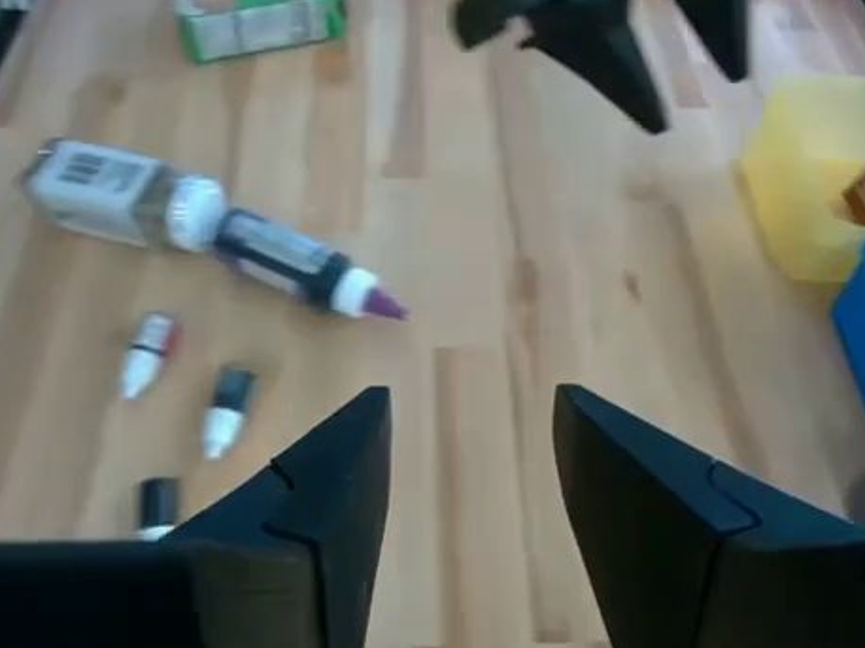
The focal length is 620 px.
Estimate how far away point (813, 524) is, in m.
0.061
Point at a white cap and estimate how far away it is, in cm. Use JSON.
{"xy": [197, 210], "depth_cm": 35.4}
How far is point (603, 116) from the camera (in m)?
0.465
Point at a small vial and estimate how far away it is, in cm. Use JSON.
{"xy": [110, 193], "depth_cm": 35.1}
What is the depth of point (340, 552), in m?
0.069
